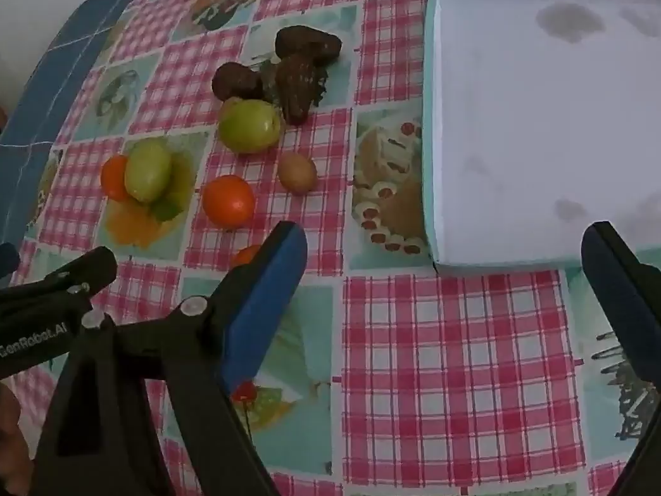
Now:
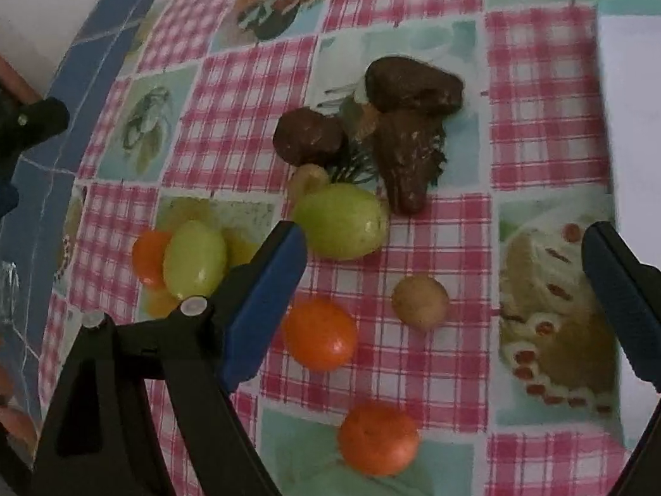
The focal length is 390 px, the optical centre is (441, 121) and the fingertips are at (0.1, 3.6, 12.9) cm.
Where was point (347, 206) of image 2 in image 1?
[253, 112]
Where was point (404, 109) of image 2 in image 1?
[296, 53]
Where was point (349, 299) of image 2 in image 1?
[253, 184]
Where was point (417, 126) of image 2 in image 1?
[303, 61]
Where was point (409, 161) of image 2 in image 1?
[297, 84]
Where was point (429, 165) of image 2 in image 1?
[311, 89]
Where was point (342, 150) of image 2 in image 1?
[257, 89]
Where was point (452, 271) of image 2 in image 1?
[323, 158]
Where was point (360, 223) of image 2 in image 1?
[261, 123]
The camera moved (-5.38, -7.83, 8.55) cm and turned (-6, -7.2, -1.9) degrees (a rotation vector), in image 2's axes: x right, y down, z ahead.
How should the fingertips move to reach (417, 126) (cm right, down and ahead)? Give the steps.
In image 1: (303, 61)
Lens distortion: small
Without the rotation = (303, 61) rotated by (6, 7.2, 1.9) degrees = (356, 18)
Disparity in y = 18 - 126 = -108 px
Pixels from centre = 18 - 121 = -103 px
Depth = (focal length × move down - pixels from centre × move ahead) / disparity = (390 × (-7.83) - (-103) × 8.55) / (-108) = (-3053.7 - (-880.65)) / (-108) = -2173.05 / (-108) = 20.1 cm
Right of the camera = (x - centre x) × depth / focal length = (417 - 441) × 20.1 / 390 = -1.2 cm
Down from the camera = (y - centre y) × depth / focal length = (126 - 121) × 20.1 / 390 = 0.3 cm
Offset = (right, down, depth) - fingertips = (-1.2, 0.3, 20.1) - (0.1, 3.6, 12.9) = (-1.3, -3.3, 7.2) cm
If I closed now, would that point be between the fingertips? no
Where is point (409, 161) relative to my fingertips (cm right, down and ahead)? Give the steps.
In image 1: (297, 84)
Lens distortion: small
Without the rotation = (297, 84) rotated by (6, 7.2, 1.9) degrees = (351, 40)
Disparity in y = 40 - 161 = -121 px
Pixels from centre = 40 - 121 = -81 px
Depth = (focal length × move down - pixels from centre × move ahead) / disparity = (390 × (-7.83) - (-81) × 8.55) / (-121) = (-3053.7 - (-692.55)) / (-121) = -2361.15 / (-121) = 19.5 cm
Right of the camera = (x - centre x) × depth / focal length = (409 - 441) × 19.5 / 390 = -1.6 cm
Down from the camera = (y - centre y) × depth / focal length = (161 - 121) × 19.5 / 390 = 2.0 cm
Offset = (right, down, depth) - fingertips = (-1.6, 2.0, 19.5) - (0.1, 3.6, 12.9) = (-1.7, -1.6, 6.6) cm
If I closed now, would that point be between the fingertips? no
